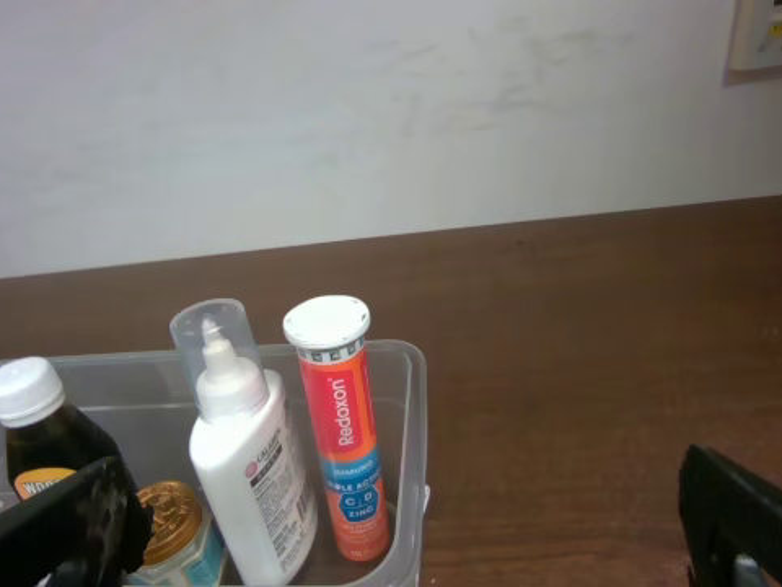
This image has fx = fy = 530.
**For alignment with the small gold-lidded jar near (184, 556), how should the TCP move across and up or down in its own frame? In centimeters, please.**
Go 9.0 cm to the left and 13.4 cm down.

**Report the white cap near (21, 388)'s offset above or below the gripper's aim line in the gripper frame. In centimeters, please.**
The up/down offset of the white cap near (21, 388) from the tool axis, in the tool frame, is 6.5 cm down.

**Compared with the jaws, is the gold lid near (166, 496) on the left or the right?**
Pretty sure it's left.

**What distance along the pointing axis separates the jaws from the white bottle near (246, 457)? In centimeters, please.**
About 9.5 cm along the axis.

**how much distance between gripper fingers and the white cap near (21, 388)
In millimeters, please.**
Close to 212 mm.

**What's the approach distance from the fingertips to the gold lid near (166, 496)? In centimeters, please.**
Around 11.5 cm to go.

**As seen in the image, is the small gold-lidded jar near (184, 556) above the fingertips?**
No.

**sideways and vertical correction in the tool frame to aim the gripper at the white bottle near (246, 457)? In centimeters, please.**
The in-plane displacement from the gripper axis to the white bottle near (246, 457) amounts to 5.7 cm to the left and 7.9 cm down.

